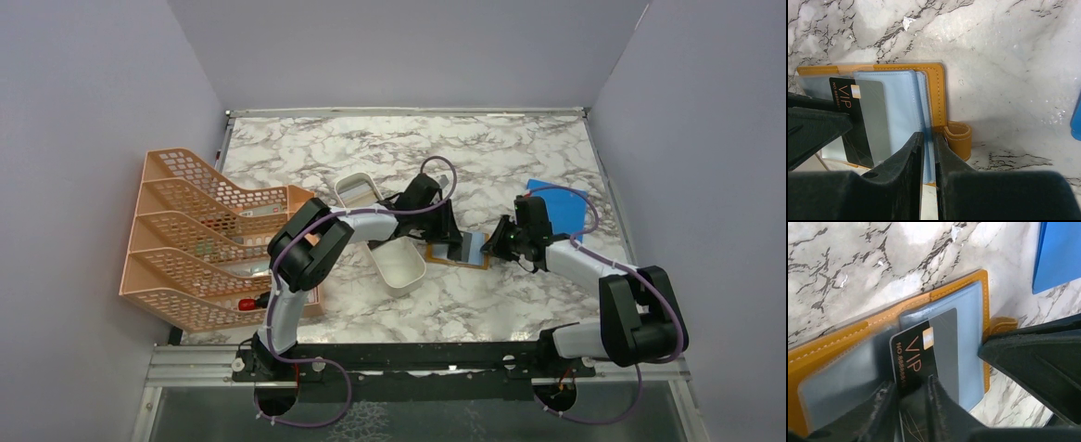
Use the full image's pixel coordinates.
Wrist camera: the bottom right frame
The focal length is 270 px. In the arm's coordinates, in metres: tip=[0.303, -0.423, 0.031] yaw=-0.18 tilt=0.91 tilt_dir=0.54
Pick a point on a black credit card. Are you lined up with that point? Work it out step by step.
Black credit card: at (911, 354)
Going straight down, the gripper lands at: (912, 382)
Error right in the picture ≈ -0.002 m
Error up in the picture ≈ 0.017 m
Picture right, in the arm's axes = (cos(yaw), sin(yaw)) = (cos(-0.18), sin(-0.18)) = (0.984, -0.179)
Picture up, in the arm's axes = (-sin(yaw), cos(yaw)) = (0.179, 0.984)
Move = error right × picture right + error up × picture up = -0.002 × (0.984, -0.179) + 0.017 × (0.179, 0.984) = (0.001, 0.017) m
Target = tip + move = (0.303, -0.423) + (0.001, 0.017) = (0.304, -0.406) m
Distance to move = √(0.001² + 0.017²) = 0.017 m
Lined up (within 0.02 m)? 0.017 < 0.02, so yes
